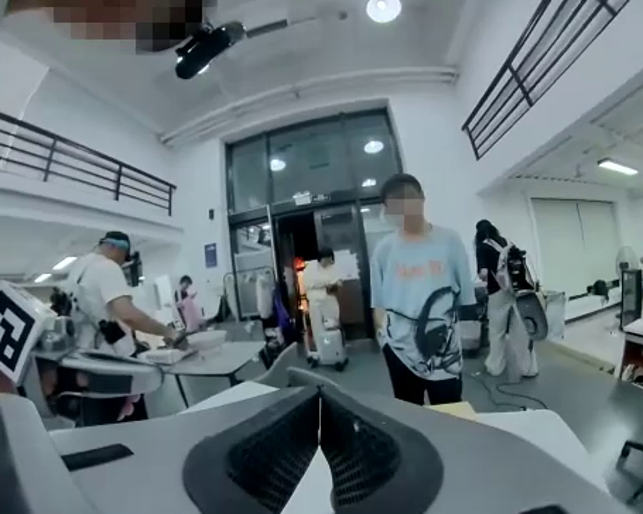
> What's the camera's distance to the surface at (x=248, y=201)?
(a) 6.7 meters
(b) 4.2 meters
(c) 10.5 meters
b
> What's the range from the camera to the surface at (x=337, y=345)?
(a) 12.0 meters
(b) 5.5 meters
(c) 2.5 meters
c
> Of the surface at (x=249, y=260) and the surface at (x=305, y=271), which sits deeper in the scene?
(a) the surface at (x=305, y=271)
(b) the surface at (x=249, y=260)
b
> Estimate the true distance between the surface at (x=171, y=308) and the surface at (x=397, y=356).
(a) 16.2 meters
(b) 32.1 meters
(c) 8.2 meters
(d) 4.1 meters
d
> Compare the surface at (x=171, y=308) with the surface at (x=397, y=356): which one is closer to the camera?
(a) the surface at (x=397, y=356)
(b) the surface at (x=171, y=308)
a
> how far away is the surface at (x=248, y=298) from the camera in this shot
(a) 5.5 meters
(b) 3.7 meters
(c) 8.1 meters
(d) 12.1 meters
b
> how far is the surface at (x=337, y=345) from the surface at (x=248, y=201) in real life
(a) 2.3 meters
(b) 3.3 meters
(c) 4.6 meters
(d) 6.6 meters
b
